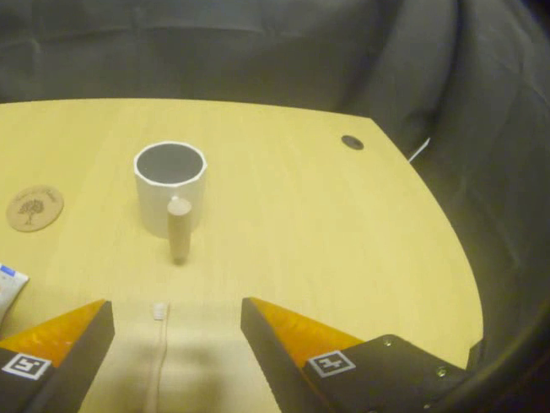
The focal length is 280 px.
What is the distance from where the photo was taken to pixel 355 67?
1.979ft

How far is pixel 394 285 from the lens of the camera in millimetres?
351

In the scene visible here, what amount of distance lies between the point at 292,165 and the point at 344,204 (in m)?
0.12

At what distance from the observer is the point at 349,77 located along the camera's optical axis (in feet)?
2.05

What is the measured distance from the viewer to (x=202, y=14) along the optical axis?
1.516 ft

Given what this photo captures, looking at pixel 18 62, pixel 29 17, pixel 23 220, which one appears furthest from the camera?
pixel 18 62

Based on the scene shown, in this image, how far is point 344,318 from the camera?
0.993 feet

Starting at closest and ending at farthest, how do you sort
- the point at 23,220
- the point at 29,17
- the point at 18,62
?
the point at 23,220 → the point at 29,17 → the point at 18,62

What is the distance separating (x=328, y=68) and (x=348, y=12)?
186 millimetres

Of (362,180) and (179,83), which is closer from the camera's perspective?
(362,180)

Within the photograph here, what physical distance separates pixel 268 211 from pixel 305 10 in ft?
1.73

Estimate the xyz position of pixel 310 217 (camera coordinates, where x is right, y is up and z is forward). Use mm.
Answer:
(53, -19, 401)

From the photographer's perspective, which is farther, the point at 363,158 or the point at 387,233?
the point at 363,158

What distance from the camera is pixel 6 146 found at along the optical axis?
323 millimetres

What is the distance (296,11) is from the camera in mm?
481

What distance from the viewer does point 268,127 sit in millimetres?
556

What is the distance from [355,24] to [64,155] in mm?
732

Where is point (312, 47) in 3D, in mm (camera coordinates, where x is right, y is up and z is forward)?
(126, 418, 557)

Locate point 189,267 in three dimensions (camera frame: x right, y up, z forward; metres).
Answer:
(-0.095, -0.082, 0.301)

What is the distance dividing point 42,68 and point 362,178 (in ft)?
2.84

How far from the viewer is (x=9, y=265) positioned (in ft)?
0.69

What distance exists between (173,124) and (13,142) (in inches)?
13.74

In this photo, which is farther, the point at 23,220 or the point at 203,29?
the point at 203,29
